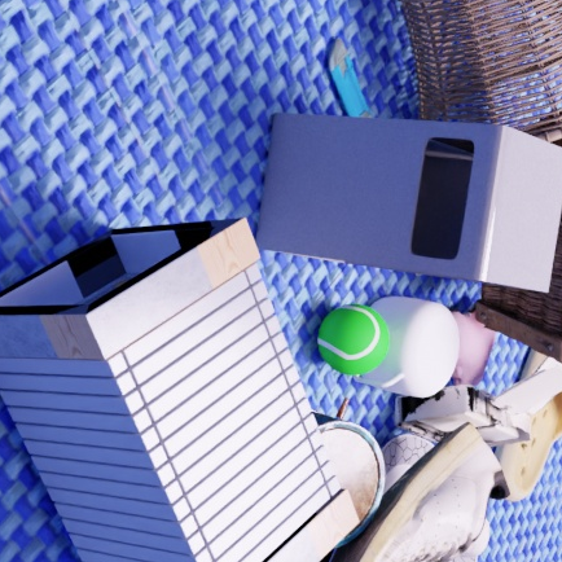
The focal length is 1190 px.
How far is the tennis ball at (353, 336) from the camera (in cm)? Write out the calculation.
Edge pixels: (317, 340), (389, 340)
Actual size ≈ 6.6 cm
Apparent size = 389 - 317 = 72 px
Distance = focal length × actual size / apparent size = 1190 × 6.6 / 72 = 109.1 cm
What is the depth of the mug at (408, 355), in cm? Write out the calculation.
Edge pixels: (420, 298), (403, 395)
Actual size ≈ 9.6 cm
Apparent size = √((420 - 403)² + (395 - 298)²) = 98 px
Distance = focal length × actual size / apparent size = 1190 × 9.6 / 98 = 116.6 cm
